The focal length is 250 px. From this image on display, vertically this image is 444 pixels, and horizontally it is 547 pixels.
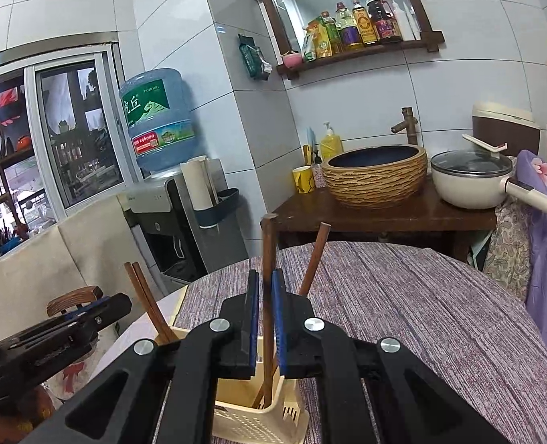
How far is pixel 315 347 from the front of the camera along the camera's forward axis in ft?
0.232

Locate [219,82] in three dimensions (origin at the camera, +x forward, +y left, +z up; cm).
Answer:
(79.0, 19.7, 51.5)

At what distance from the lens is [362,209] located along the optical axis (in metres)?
0.758

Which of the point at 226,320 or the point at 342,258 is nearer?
the point at 226,320

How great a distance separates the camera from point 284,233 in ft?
3.045

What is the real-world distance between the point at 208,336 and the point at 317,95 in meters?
1.157

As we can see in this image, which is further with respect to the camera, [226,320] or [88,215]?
[88,215]

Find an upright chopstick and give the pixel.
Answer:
[270, 259]

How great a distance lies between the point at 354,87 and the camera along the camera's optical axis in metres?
0.925

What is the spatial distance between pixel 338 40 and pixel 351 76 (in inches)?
6.97

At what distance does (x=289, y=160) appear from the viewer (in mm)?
1087

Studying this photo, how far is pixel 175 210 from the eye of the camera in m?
0.783

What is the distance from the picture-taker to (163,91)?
727 mm

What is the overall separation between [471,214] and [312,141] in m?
0.787

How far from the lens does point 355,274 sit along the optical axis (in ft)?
1.570

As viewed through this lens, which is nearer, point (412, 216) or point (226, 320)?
point (226, 320)

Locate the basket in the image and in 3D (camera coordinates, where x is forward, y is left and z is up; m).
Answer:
(261, 425), at (0.149, 0.008, -0.165)

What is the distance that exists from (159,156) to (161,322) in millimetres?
744

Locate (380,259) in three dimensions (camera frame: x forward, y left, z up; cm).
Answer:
(49.8, -23.4, -8.3)
